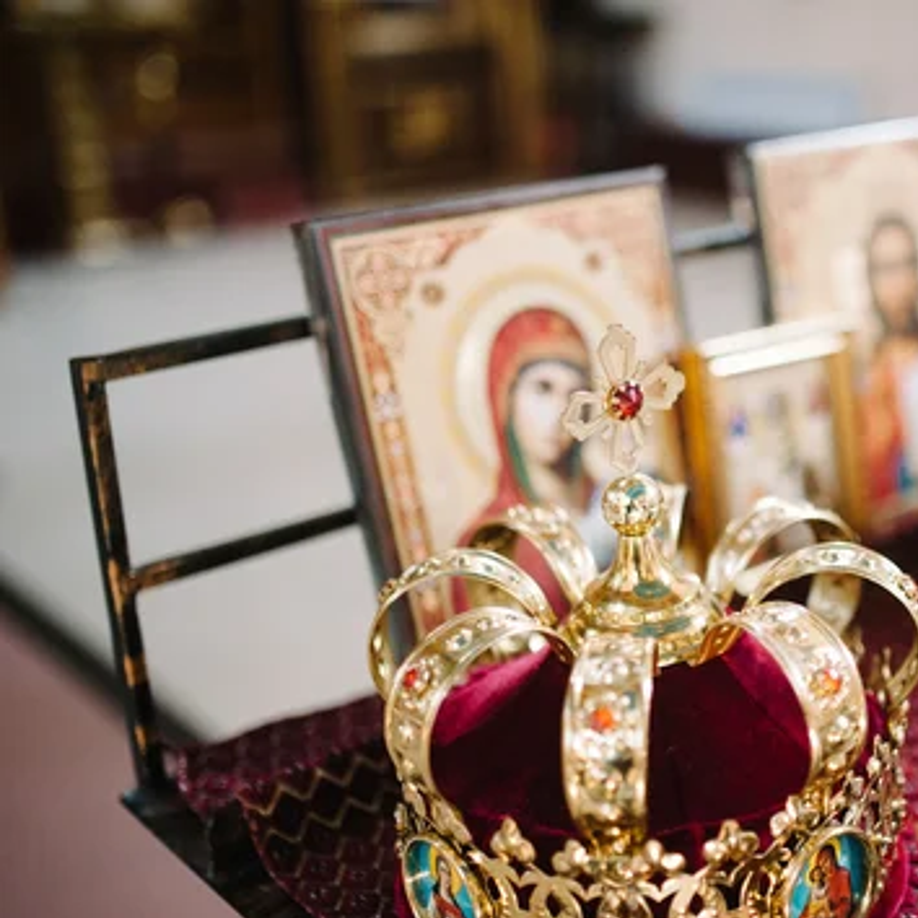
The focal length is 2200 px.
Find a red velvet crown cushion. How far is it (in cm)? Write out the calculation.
Pixel: (688, 750)
Opposite edges: (434, 755), (880, 729)
Size in pixels = √((880 − 434)² + (755 − 729)²) = 447 px
Actual size ≈ 16.2 cm
Depth = focal length × actual size / size in pixels = 2200 × 16.2 / 447 = 79.7 cm
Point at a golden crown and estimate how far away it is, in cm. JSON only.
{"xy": [608, 727], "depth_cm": 74.0}
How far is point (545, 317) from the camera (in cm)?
99.7
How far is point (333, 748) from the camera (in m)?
0.917
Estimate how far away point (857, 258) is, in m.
1.148
